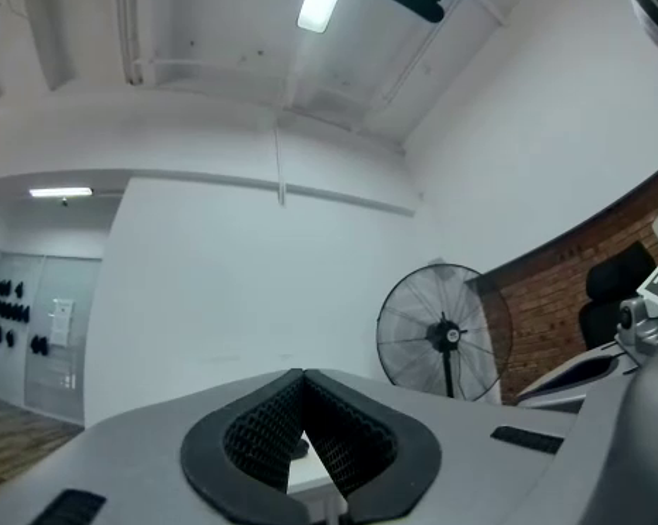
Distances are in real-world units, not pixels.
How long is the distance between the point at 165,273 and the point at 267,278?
539 millimetres

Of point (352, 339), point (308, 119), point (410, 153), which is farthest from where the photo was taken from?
point (410, 153)

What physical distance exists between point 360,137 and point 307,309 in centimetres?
186.1

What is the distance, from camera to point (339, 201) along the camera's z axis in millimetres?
1602

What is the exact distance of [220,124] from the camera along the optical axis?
1.380m

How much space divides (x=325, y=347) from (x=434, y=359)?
619 mm

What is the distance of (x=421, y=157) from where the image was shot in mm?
2047

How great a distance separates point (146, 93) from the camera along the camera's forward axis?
3.950 feet

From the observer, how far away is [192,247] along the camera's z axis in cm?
99.9

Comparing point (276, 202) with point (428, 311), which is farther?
point (276, 202)

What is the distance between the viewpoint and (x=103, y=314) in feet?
2.190

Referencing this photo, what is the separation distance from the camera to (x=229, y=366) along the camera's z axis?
0.860 m

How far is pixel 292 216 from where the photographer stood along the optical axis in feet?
4.466

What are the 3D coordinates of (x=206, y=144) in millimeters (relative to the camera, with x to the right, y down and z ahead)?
(-842, -853, 1247)

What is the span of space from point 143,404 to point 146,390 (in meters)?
0.067

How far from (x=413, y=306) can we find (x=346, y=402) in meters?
1.177

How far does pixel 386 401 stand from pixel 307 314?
109.5cm

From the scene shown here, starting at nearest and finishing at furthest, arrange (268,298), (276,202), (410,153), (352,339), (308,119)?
1. (268,298)
2. (352,339)
3. (276,202)
4. (308,119)
5. (410,153)

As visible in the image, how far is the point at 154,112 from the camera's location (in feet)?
3.841

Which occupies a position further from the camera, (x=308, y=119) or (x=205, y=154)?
(x=308, y=119)

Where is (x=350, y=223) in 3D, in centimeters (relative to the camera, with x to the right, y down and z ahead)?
(16.2, -28.4, 155.4)

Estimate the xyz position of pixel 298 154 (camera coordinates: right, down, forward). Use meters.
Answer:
(-0.221, -0.851, 1.557)
